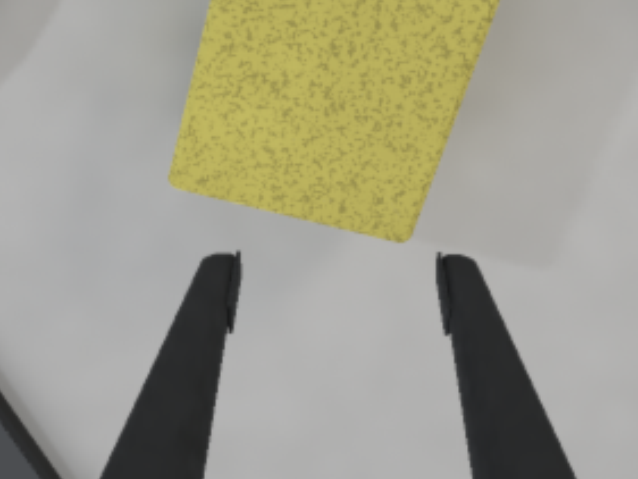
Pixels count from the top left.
Operator: The spot at (178, 253) closer than 200 millimeters to the lens?
A) Yes B) No
Robot: B
Operator: So how far away from us is the spot at (137, 125) in this picture?
A) 285 millimeters B) 148 millimeters
Robot: A
Operator: Is the sponge at (348, 10) or the spot at (620, 334) the nearer one?
A) the spot at (620, 334) B) the sponge at (348, 10)
Robot: B
Operator: Okay, the spot at (5, 207) versus the spot at (307, 123): which one's closer to the camera?
A) the spot at (307, 123) B) the spot at (5, 207)
Robot: A
Operator: What is the distance between the camera and the spot at (364, 387)?
A) 334 millimeters B) 173 millimeters C) 47 millimeters D) 90 millimeters
Robot: A
Operator: Estimate the camera's range to the spot at (294, 377).
A) 2952 millimeters B) 688 millimeters C) 332 millimeters D) 1425 millimeters
Robot: C
